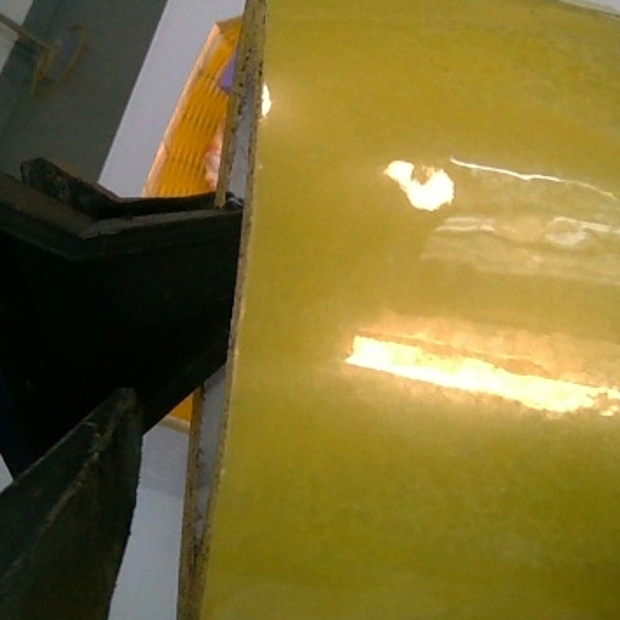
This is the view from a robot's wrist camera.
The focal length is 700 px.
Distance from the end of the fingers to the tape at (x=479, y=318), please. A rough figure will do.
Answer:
Around 4 centimeters, I'd say.
